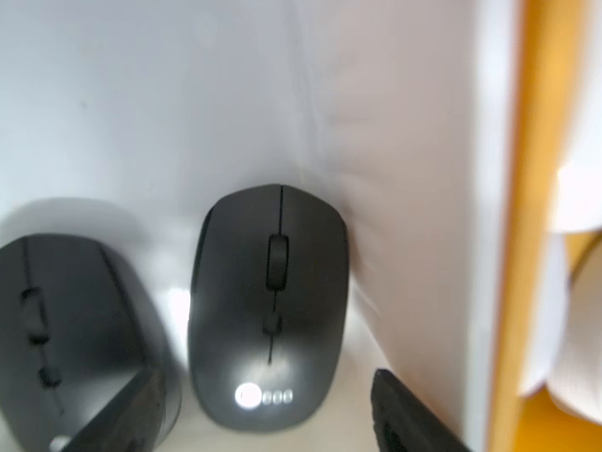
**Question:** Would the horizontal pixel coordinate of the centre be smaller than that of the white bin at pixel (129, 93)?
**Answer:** No.

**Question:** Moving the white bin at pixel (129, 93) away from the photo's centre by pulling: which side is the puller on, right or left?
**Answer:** Left.

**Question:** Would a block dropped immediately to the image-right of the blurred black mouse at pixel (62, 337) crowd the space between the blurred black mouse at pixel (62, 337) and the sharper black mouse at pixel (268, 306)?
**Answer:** Yes.

